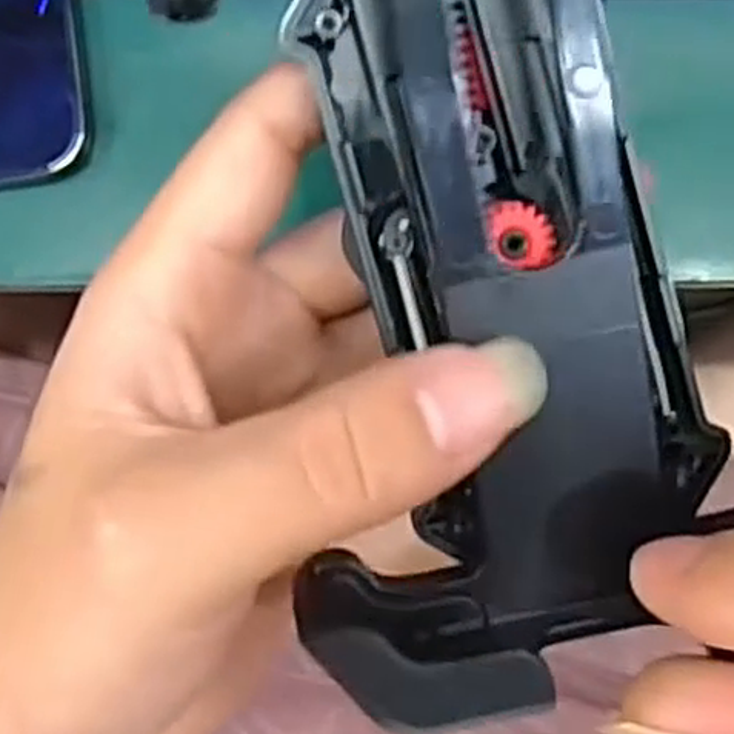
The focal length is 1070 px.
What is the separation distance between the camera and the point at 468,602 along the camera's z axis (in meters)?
0.181

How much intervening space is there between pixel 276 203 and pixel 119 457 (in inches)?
2.14

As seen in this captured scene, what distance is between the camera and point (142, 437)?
0.160m

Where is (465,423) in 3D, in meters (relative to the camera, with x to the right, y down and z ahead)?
(0.014, 0.008, 0.161)

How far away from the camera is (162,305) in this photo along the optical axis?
0.569 feet

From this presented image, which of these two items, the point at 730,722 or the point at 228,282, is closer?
the point at 730,722

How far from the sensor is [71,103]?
0.251 metres

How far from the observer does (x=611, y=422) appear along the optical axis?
6.98 inches

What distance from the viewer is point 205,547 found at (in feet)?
0.481

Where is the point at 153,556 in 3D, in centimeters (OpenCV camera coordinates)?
(-2.9, 2.6, 14.7)

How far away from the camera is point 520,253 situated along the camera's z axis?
0.178 m

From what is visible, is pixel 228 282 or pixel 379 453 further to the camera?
pixel 228 282

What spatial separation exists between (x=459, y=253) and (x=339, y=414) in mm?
33

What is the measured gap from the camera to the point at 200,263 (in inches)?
6.94

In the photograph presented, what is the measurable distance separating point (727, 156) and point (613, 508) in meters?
0.112

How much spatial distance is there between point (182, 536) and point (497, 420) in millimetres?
50

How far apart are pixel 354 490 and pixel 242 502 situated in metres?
0.017

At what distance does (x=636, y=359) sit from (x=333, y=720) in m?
0.295

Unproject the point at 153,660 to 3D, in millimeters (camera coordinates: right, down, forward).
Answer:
(-31, 41, 154)

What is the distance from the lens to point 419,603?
17.8 cm
